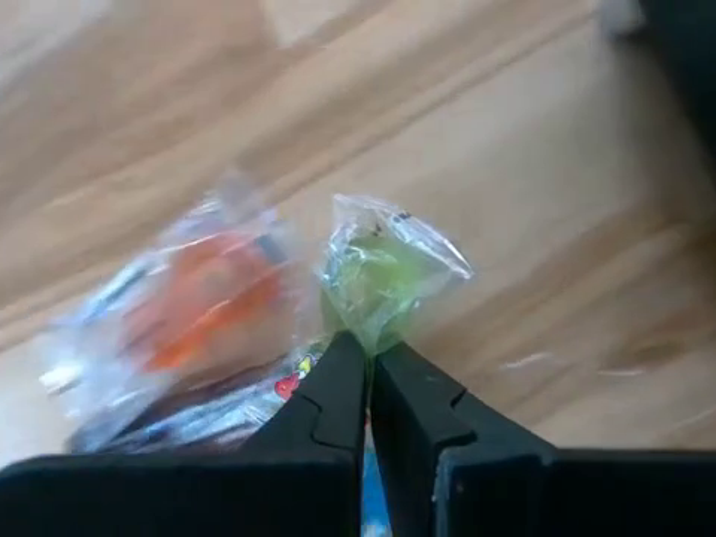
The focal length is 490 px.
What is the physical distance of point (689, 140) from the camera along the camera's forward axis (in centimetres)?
11.8

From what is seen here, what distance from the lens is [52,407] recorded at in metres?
0.138

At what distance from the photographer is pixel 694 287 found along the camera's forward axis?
124mm

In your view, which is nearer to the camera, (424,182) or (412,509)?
(412,509)

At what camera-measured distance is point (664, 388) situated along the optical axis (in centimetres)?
12.9

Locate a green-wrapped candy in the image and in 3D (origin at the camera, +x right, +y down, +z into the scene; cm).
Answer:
(379, 275), at (0.5, 0.2, 12.2)

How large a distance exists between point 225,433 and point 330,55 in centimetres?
10.3

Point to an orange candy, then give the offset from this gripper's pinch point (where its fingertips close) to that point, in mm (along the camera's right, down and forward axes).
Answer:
(190, 312), offset (-50, -6, 21)

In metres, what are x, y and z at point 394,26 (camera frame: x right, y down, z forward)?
(0.009, -0.058, 0.116)

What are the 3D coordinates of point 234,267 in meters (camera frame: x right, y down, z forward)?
(-0.033, 0.000, 0.128)

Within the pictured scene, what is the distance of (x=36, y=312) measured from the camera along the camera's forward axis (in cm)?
13.4

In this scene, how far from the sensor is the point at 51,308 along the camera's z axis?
13.3 centimetres

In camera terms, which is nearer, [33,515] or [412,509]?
[33,515]

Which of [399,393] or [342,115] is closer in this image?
[399,393]

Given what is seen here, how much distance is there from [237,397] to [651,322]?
10.9 centimetres

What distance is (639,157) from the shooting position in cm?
11.9

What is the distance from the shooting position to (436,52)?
0.385ft

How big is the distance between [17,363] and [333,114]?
0.117m

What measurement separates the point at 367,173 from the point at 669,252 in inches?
3.01
